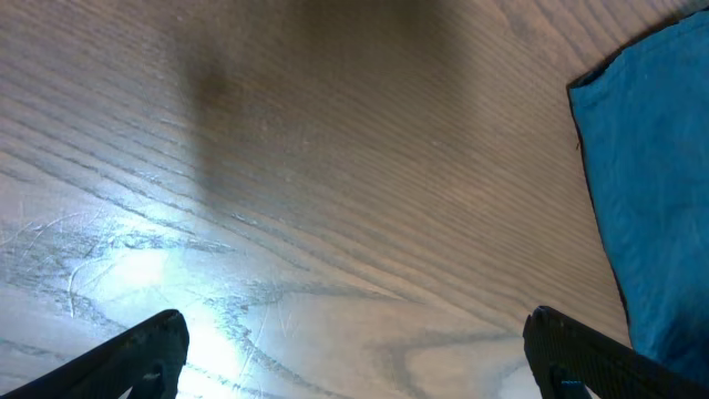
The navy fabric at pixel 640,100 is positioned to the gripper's right.
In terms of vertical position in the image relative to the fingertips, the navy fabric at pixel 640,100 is further up.
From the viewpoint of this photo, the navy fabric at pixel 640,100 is 26.4 cm away.
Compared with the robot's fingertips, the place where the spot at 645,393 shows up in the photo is lower.
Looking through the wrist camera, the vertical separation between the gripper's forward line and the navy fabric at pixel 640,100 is 2.2 cm up.
